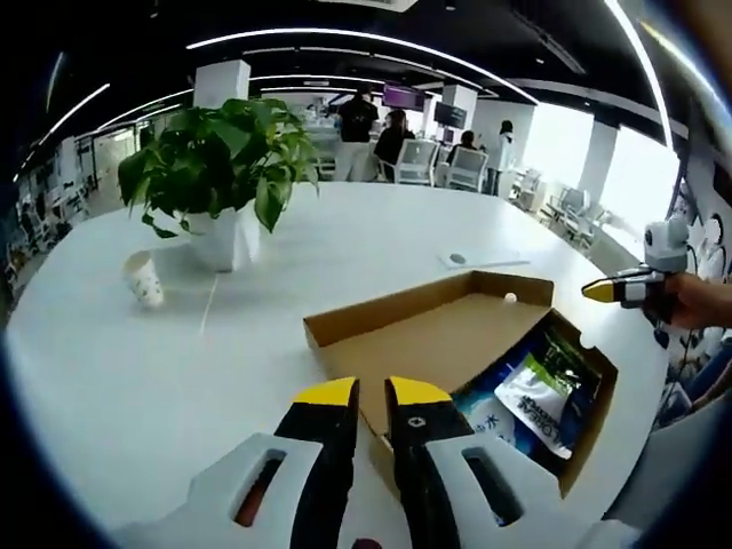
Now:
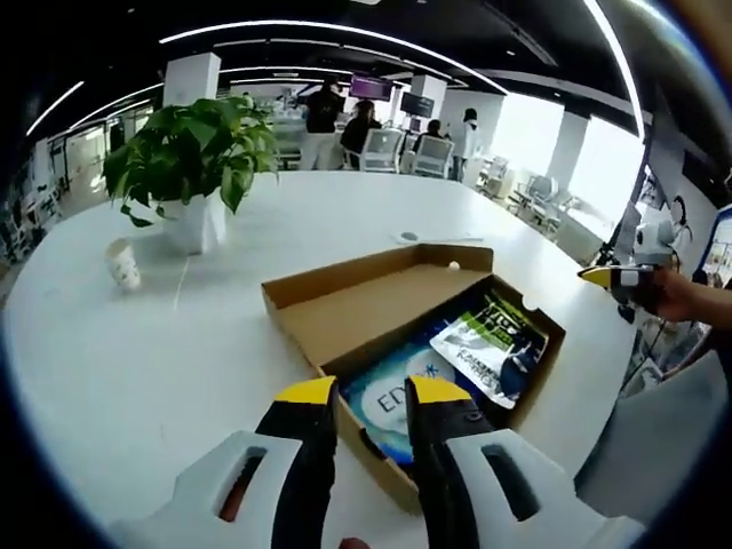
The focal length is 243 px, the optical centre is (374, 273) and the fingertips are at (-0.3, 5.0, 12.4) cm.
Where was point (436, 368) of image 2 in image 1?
[497, 418]
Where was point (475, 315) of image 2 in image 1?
[536, 356]
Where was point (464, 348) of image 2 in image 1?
[527, 395]
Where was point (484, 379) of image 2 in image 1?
[545, 429]
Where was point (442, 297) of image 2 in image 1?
[508, 341]
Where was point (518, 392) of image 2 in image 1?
[574, 440]
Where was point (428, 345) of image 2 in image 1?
[491, 394]
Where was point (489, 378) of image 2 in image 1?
[550, 427]
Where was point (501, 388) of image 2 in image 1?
[560, 437]
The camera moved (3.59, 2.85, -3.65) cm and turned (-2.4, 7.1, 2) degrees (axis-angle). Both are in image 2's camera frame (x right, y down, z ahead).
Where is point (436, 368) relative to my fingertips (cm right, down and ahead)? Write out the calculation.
Same point in image 1: (497, 418)
Lens distortion: too large to triangulate
Depth ≈ 24.5 cm
Right of the camera ≈ 6.8 cm
Down from the camera ≈ 10.5 cm
From the fingertips = (right, down, depth) - fingertips = (6.8, 10.5, 24.5) - (-0.3, 5.0, 12.4) = (7.1, 5.5, 12.1) cm
Between the fingers? no
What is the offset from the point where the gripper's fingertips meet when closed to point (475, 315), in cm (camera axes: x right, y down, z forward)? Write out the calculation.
Same point in image 1: (536, 356)
Lens distortion: too large to triangulate
Depth ≈ 29.2 cm
Right of the camera ≈ 13.0 cm
Down from the camera ≈ 5.4 cm
From the fingertips = (right, down, depth) - fingertips = (13.0, 5.4, 29.2) - (-0.3, 5.0, 12.4) = (13.3, 0.4, 16.8) cm
Between the fingers? no
